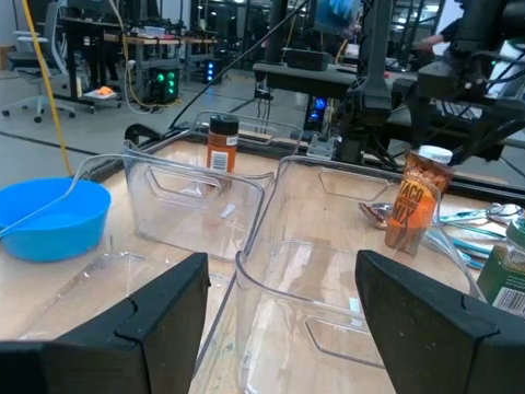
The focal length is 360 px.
What forward advance puts the fingertips level with the blue bowl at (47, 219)? (in inches) 10.5 in
Sideways adjustment for the blue bowl? (in inches) Left: 9.3 in
